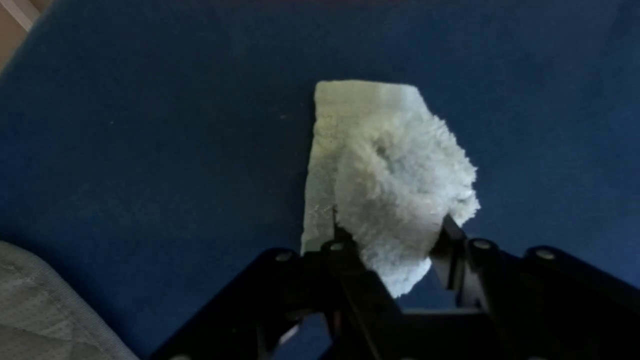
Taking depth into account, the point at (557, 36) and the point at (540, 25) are 9mm apart.
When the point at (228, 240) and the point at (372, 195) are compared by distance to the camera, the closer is the point at (372, 195).
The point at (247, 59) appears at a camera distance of 170mm.
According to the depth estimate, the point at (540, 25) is 167mm from the camera.
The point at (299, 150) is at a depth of 183mm.
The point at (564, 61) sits 172mm from the camera.
